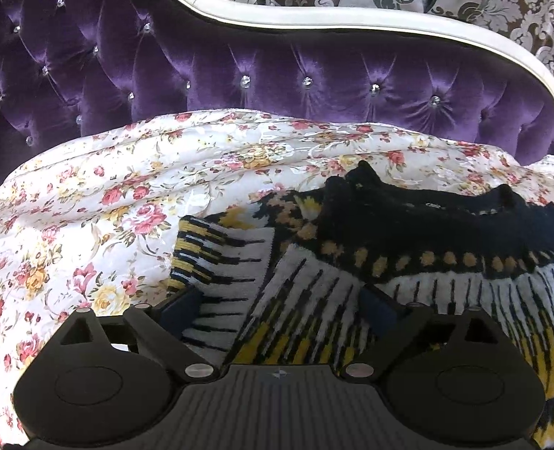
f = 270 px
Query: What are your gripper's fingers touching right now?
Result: A striped, knitted-looking garment
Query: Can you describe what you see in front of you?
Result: I see a knitted-looking garment with black, grey and mustard stripes lying on a white floral sheet, with my two black gripper fingers at it. Behind it is a purple, button-tufted headboard with a white trim, and a bit of patterned wall shows above that.
Query: What is the depth value of the spot at pixel (228, 179) in mm? No need to be exact. Tell me briefly.
Result: The depth of the spot at pixel (228, 179) is 213 mm.
Query: Can you tell how far the spot at pixel (393, 120) is from the camera in mm? No need to be exact. Answer in a sentence.
Result: By my estimate, the spot at pixel (393, 120) is 345 mm from the camera.
Query: How much distance separates the camera from the spot at pixel (118, 120) in mm? No need to be exact. Tell me briefly.
Result: The spot at pixel (118, 120) sits 368 mm from the camera.
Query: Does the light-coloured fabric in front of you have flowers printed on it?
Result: Yes, it does.
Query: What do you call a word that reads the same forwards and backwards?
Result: A word that reads the same in both directions is called a palindrome.
Query: closest to cam between the knitted sweater at (373, 248) and the purple tufted headboard at (282, 80)? Answer in a sentence.
Result: Of the purple tufted headboard at (282, 80) and the knitted sweater at (373, 248), the one nearer the lens is the knitted sweater.
